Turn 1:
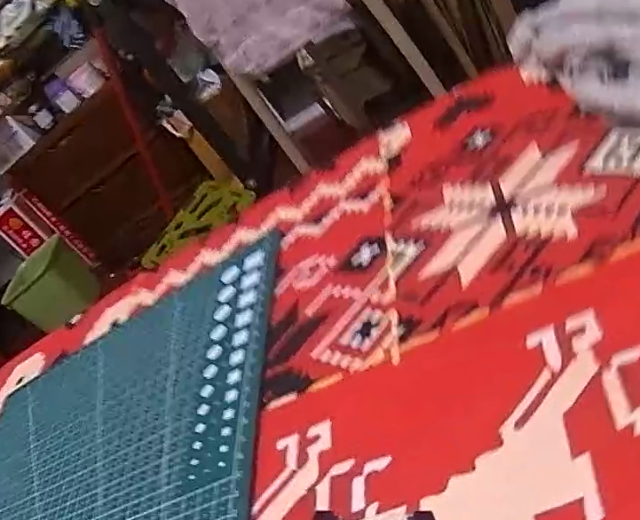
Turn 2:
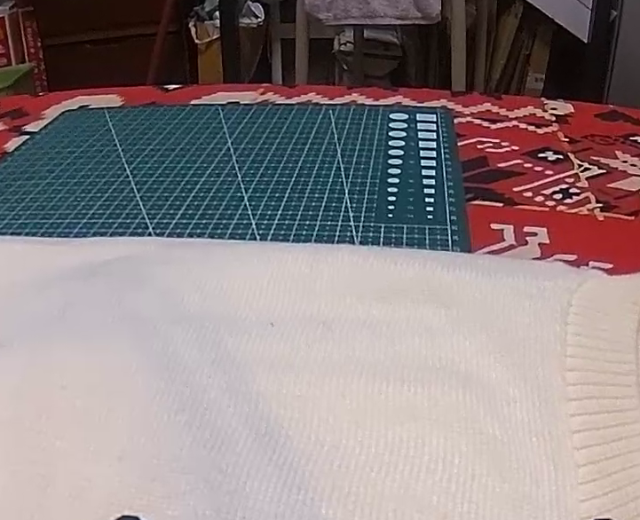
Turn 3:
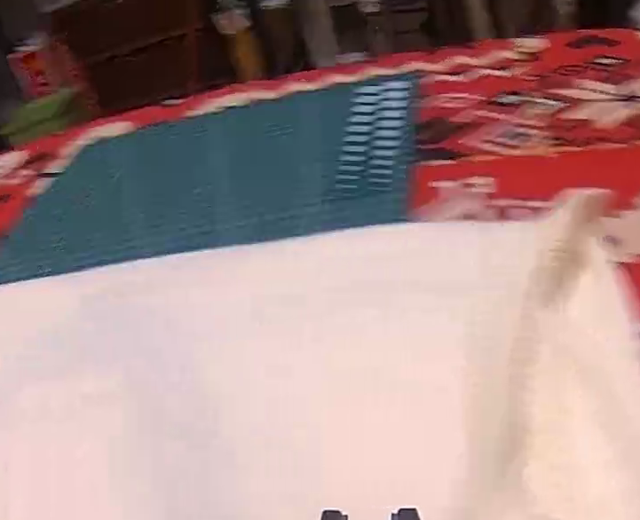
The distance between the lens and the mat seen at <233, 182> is 39.6 centimetres.
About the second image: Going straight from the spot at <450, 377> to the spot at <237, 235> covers 14.2 centimetres.
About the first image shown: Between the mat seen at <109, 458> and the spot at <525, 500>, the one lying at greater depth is the mat seen at <109, 458>.
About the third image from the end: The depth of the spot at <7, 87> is 171.0 centimetres.
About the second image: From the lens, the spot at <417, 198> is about 32.9 centimetres away.
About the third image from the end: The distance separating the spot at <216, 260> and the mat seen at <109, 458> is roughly 15.7 centimetres.
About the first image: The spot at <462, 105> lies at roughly 40.1 centimetres from the camera.
